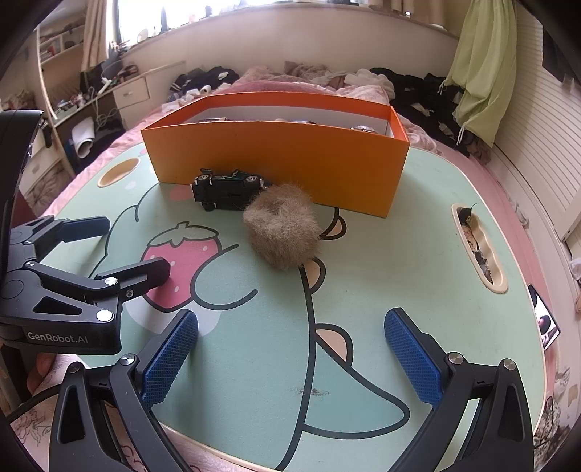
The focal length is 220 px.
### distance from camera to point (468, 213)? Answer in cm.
17.5

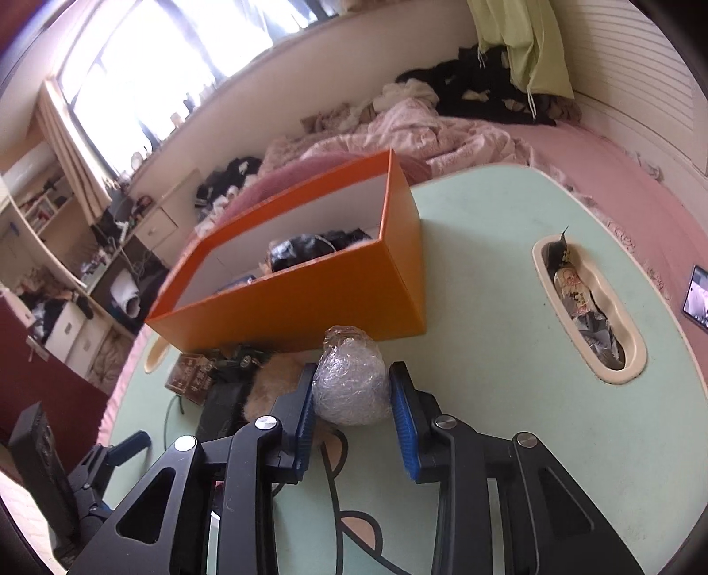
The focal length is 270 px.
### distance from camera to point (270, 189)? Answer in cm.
32.7

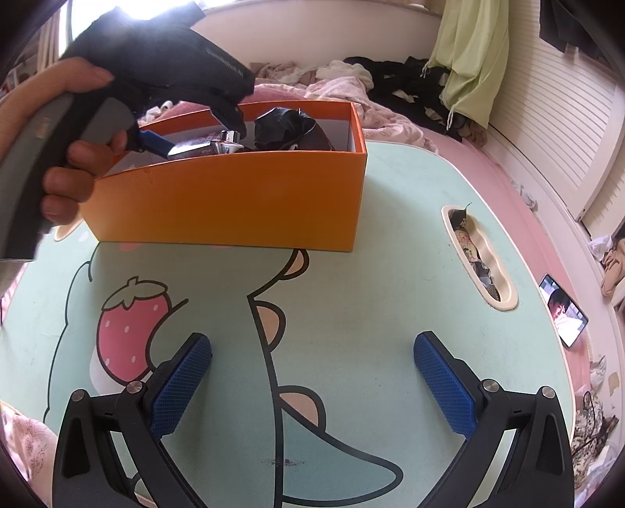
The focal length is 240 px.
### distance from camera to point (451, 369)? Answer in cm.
7.4

